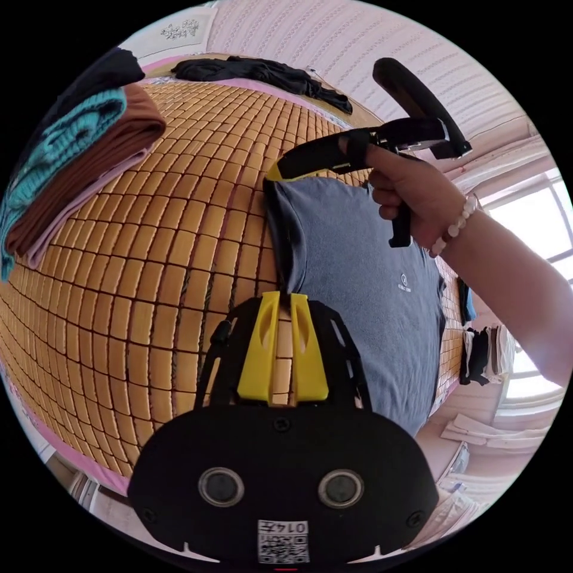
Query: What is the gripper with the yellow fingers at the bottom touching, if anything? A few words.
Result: Possibly the dark shirt's edge
Query: in the picture how much farther away the gray short-sleeve shirt at (358,268) is than the surface at (157,191)
Answer in cm.
Result: 11.2 cm
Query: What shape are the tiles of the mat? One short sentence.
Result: The mat's tiles are rectangular.
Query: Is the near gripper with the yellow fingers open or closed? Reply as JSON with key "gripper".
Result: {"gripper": "open"}
Query: Depth reading at the bamboo mat at (148,268) in cm?
Result: 13.7 cm
Query: From the camera, how far is the surface at (327,246) in cm?
Result: 23.7 cm
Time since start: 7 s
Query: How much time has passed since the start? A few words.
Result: 7 seconds
